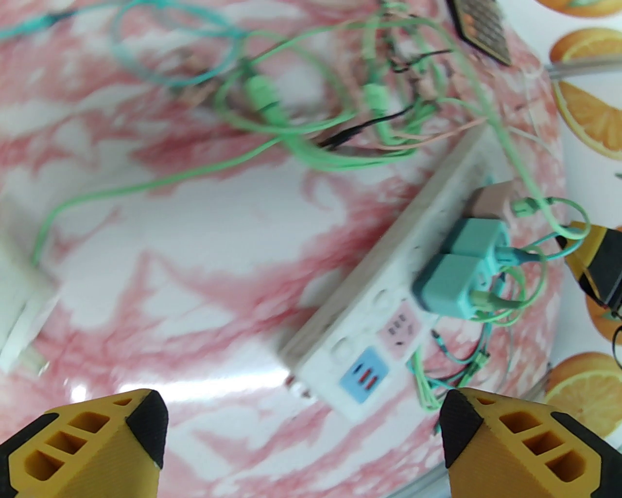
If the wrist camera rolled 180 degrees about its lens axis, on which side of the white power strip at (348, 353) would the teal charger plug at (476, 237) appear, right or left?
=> Left.
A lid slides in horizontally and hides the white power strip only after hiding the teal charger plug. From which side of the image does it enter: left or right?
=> Right.
